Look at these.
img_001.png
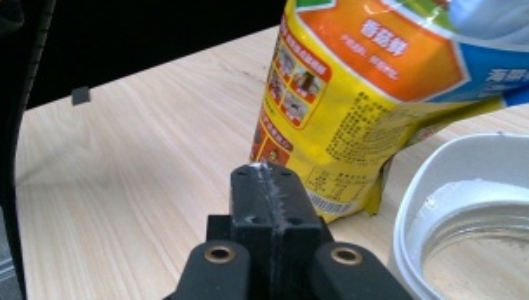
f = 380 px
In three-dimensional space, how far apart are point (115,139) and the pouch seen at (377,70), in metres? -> 0.272
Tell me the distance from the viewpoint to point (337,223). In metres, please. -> 0.237
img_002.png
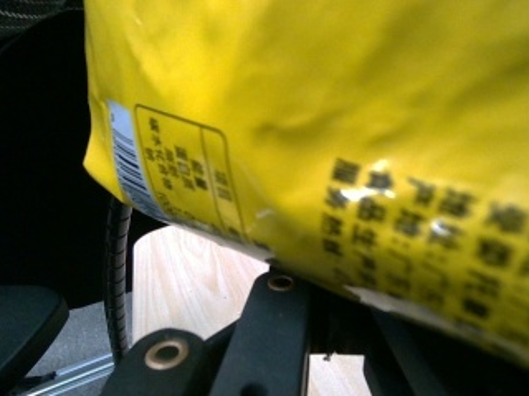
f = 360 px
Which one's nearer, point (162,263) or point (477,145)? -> point (477,145)
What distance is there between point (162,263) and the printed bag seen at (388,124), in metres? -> 0.339
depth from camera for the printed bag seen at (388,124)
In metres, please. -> 0.051
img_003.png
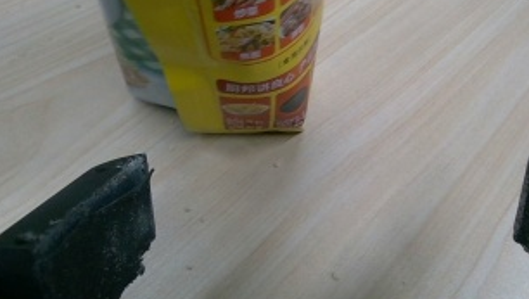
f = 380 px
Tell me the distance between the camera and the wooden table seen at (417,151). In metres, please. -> 0.155
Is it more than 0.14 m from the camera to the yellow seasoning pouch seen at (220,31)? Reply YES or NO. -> NO
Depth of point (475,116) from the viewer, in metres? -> 0.164
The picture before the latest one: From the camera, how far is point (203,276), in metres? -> 0.326
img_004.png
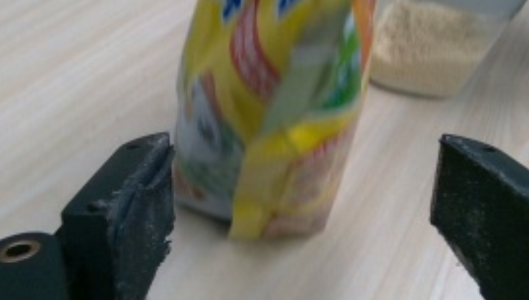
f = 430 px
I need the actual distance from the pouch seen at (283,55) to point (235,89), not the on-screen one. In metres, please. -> 0.021
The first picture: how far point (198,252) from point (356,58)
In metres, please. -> 0.113
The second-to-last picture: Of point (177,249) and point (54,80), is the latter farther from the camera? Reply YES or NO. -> YES
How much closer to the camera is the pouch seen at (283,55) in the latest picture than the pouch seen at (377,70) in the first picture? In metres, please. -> 0.032
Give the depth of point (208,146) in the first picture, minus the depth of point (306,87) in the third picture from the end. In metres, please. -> 0.267
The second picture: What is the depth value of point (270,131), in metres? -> 0.060
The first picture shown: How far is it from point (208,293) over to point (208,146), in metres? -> 0.268
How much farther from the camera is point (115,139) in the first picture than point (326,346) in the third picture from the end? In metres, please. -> 0.266
